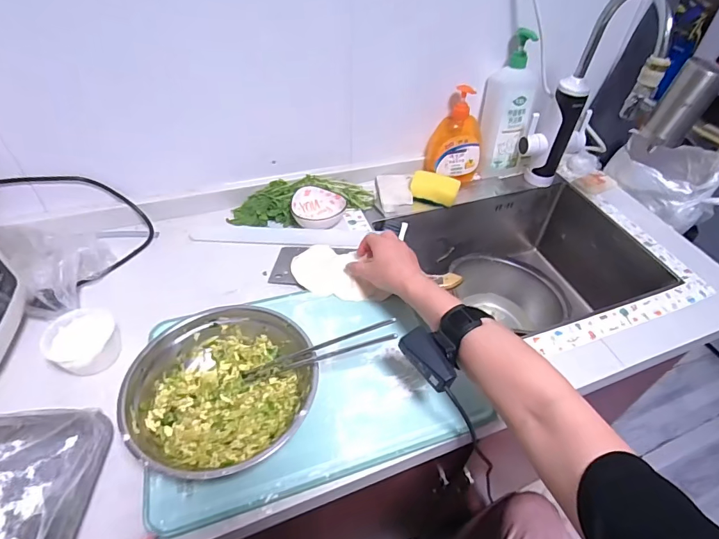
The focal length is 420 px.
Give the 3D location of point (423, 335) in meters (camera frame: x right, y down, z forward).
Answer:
(0.072, 0.073, 0.457)

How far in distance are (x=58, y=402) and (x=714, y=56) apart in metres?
1.674

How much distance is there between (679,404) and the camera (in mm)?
1319

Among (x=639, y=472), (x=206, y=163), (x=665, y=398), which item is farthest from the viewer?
(x=665, y=398)

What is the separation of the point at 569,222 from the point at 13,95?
3.083ft

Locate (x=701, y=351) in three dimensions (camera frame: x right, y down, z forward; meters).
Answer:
(1.248, 0.298, 1.432)

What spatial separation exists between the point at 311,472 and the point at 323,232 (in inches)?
15.40

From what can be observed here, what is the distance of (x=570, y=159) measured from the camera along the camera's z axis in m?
0.871

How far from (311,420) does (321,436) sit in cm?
2.2

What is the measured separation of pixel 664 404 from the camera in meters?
1.319

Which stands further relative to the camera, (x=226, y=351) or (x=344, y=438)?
(x=226, y=351)

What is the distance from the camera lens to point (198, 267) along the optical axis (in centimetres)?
68.2

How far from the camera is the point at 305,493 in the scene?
0.444 meters

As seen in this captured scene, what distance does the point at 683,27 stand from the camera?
1189 millimetres

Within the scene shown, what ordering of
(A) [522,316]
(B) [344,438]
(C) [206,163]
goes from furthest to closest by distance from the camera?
(A) [522,316] > (C) [206,163] > (B) [344,438]

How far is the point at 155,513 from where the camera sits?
1.406ft

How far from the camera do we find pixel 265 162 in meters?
0.741

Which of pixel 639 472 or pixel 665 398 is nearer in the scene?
pixel 639 472

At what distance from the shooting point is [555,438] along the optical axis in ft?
1.089

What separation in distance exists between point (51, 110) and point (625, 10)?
966 millimetres

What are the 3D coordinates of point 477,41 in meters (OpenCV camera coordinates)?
(0.215, -0.414, 0.742)

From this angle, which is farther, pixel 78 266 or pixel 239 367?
pixel 78 266
